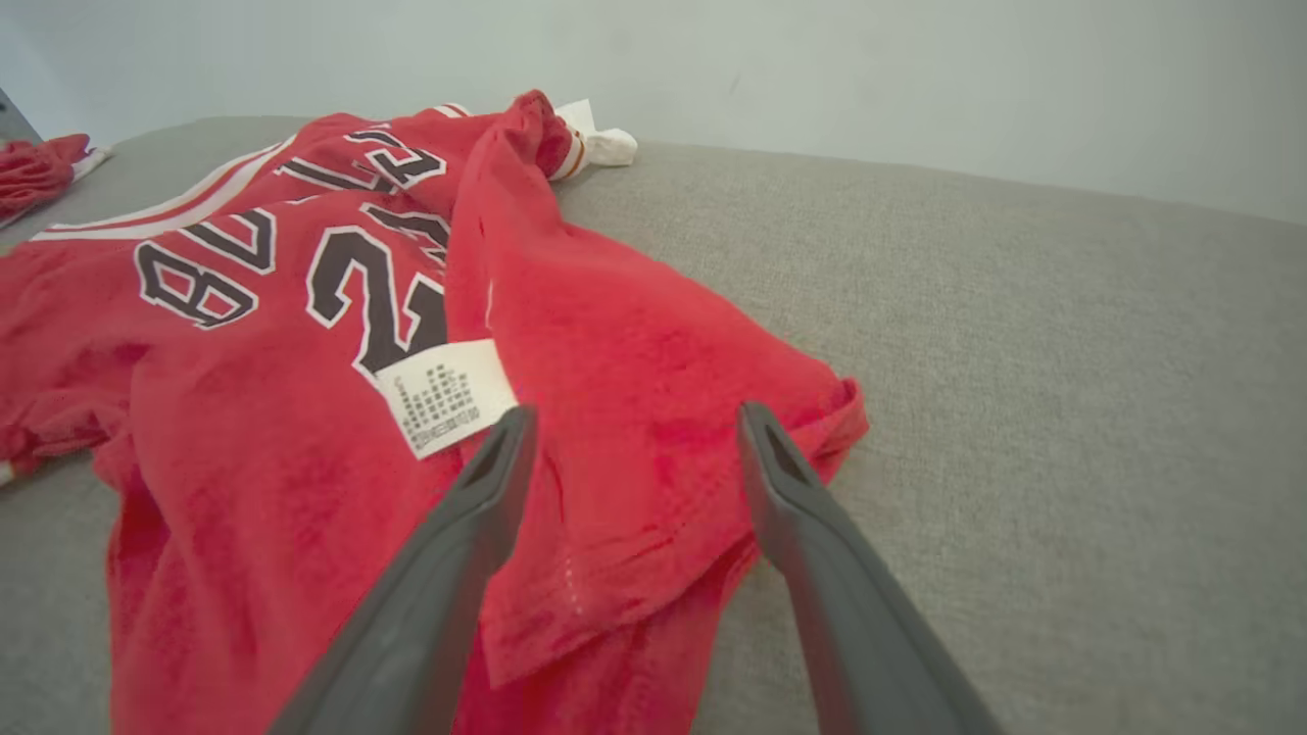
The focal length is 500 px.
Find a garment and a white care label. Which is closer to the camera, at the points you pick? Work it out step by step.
Garment: at (206, 335), depth ≈ 17.2 cm
White care label: at (446, 389), depth ≈ 12.4 cm
Comparison: 12.4 < 17.2
Closer to the camera: white care label
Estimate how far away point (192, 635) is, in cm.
12.4
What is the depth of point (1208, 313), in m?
0.197
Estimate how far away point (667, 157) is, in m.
0.321
